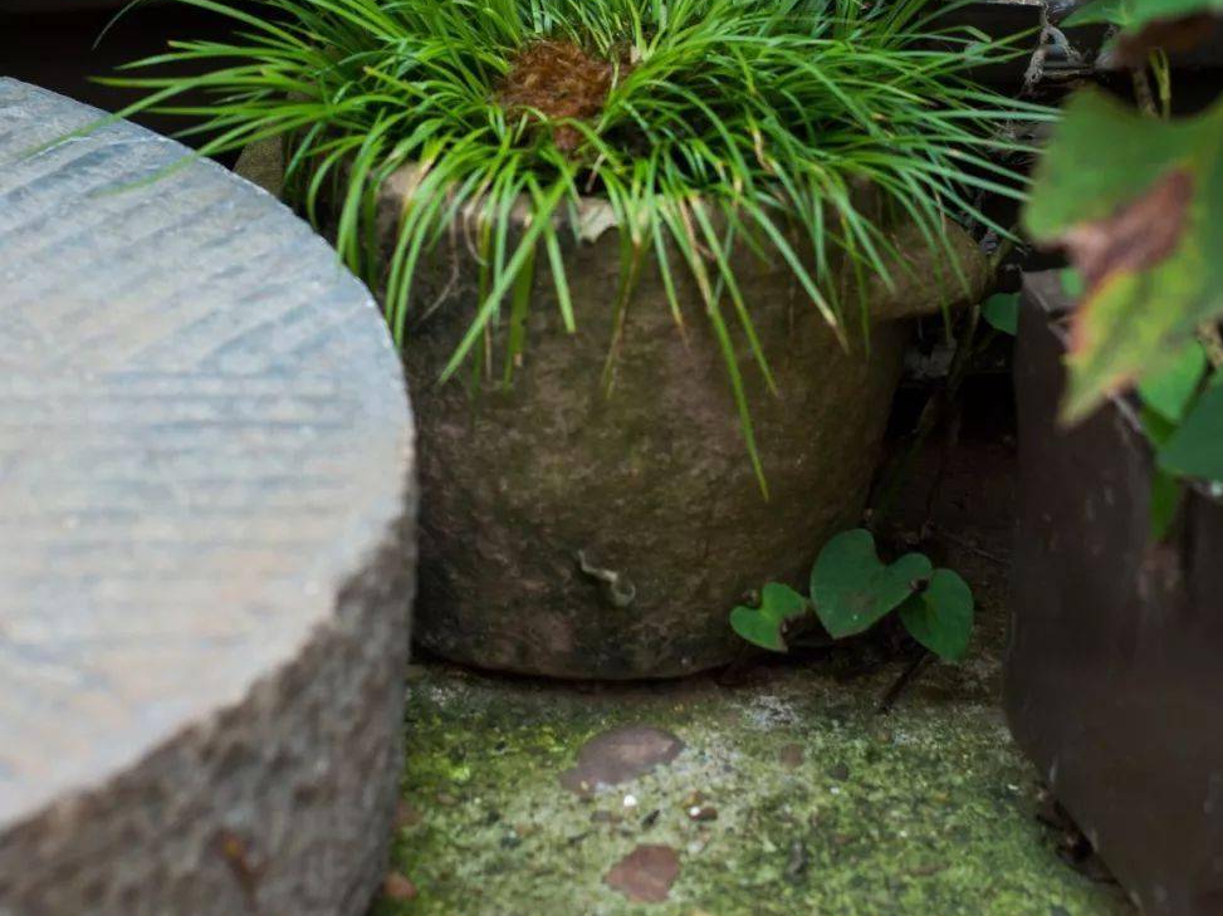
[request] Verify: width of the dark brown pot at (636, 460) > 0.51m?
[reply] no
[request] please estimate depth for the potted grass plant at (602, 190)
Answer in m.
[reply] 1.299m from the camera.
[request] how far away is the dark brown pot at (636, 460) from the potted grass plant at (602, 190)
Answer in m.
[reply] Estimated: 0.102m.
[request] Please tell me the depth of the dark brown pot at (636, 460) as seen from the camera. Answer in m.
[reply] It's roughly 1.297m from the lens.
